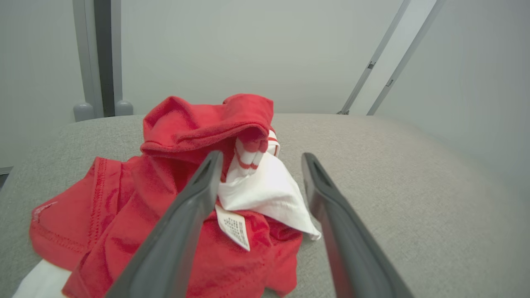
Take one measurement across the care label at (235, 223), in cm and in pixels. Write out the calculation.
Actual size ≈ 1.7 cm
Edge pixels: (227, 234), (242, 216)
Size in pixels = sqrt((242 - 227)^2 + (234 - 216)^2) = 23 px
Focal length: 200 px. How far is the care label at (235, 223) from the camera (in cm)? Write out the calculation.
Distance from the camera = focal length * actual size / size in pixels = 200 * 1.7 / 23 = 14.8 cm
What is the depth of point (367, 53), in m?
0.993
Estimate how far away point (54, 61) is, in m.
0.388
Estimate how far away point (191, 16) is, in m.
0.485
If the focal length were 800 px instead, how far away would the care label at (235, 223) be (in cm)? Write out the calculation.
Distance from the camera = focal length * actual size / size in pixels = 800 * 1.7 / 23 = 59.1 cm
